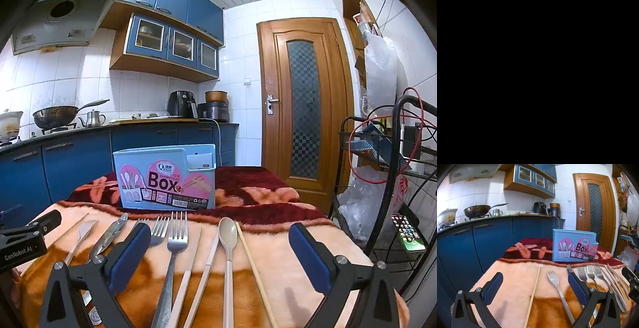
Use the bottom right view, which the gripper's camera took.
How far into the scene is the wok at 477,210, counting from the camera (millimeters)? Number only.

506

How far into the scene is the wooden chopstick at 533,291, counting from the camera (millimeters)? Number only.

146

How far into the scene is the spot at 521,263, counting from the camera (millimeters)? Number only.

253

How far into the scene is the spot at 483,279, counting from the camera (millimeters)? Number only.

169

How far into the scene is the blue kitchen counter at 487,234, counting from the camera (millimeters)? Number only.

542

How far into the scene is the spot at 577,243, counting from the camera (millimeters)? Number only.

237

